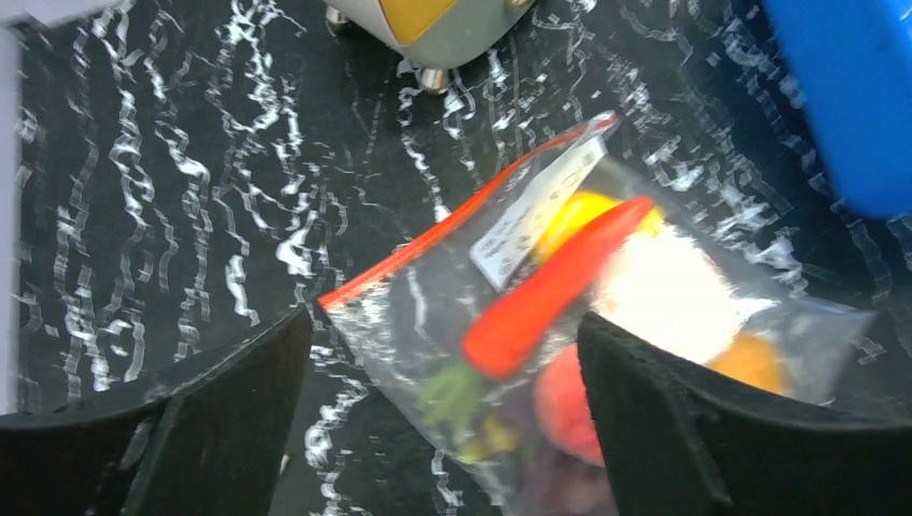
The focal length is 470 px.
By how much should the gripper move forward to bring its tips level with the red-orange zipper at (455, 218)?
A) 289 millimeters
B) 65 millimeters
C) 176 millimeters
D) 107 millimeters
Answer: C
How far the fingers are from the orange carrot at (547, 291)?
A) 147 millimeters
B) 318 millimeters
C) 1503 millimeters
D) 692 millimeters
Answer: A
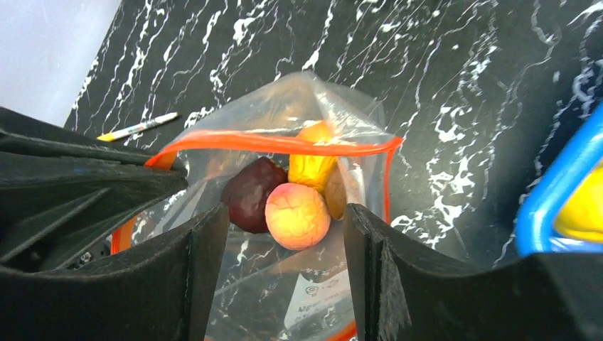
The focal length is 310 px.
By how much should the gripper move forward to bring its tips level with the zipper at (284, 142) (millimeters)?
Answer: 23 millimeters
How far the fingers are from the thin white stick at (139, 128)?
A) 681 millimeters
B) 410 millimeters
Answer: B
